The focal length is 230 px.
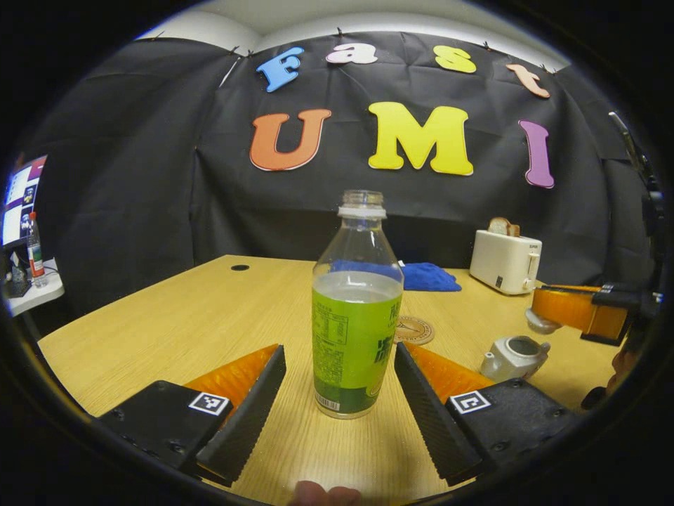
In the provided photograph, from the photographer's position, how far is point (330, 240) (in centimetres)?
67.6

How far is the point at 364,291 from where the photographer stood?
0.109 meters

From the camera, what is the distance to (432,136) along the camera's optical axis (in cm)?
57.6

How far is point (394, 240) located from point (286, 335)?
46.4 centimetres

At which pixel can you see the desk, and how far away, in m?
(184, 316), 0.275 m

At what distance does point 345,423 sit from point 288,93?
1009mm

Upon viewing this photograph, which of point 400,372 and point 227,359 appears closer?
point 400,372

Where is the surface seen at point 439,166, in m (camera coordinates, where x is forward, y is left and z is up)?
(0.588, -0.310, 0.299)

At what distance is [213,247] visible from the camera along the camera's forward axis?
2.317 ft

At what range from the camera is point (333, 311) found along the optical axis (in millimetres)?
112

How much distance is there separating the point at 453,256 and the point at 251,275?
0.583m

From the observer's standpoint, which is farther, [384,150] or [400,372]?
[384,150]

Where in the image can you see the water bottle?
(352, 309)

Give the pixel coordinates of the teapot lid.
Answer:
(540, 322)

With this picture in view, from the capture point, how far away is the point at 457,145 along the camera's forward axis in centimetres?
56.6

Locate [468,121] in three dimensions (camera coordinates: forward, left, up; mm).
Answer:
(540, -446, 514)

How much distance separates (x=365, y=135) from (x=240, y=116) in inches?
19.45

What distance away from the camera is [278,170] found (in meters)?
0.658

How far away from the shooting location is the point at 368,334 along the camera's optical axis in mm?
112

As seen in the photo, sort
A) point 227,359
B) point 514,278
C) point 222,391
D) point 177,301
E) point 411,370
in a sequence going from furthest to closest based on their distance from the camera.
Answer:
1. point 514,278
2. point 177,301
3. point 227,359
4. point 411,370
5. point 222,391

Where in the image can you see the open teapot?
[512,356]
